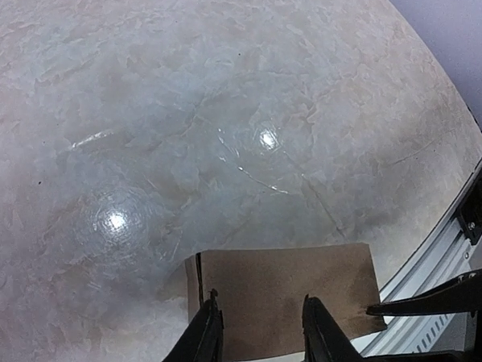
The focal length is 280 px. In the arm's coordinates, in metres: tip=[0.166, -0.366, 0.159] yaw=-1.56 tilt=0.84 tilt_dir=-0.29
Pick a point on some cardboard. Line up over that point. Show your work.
Cardboard: pixel (261, 285)
Going straight down, the gripper lands at: (236, 298)
Gap right in the picture ≈ 0.015 m
Gap up in the picture ≈ 0.006 m
Picture right, in the arm's axes = (cos(yaw), sin(yaw)) = (cos(-1.56), sin(-1.56)) = (0.011, -1.000)
Picture up, in the arm's axes = (-sin(yaw), cos(yaw)) = (1.000, 0.011)
Move = gap right × picture right + gap up × picture up = 0.015 × (0.011, -1.000) + 0.006 × (1.000, 0.011) = (0.006, -0.015) m
New position = tip + move = (0.166, -0.366) + (0.006, -0.015) = (0.172, -0.381) m
Distance to move = √(0.006² + (-0.015)²) = 0.016 m
Already lined up (within 0.02 m)? 0.016 < 0.02, so yes
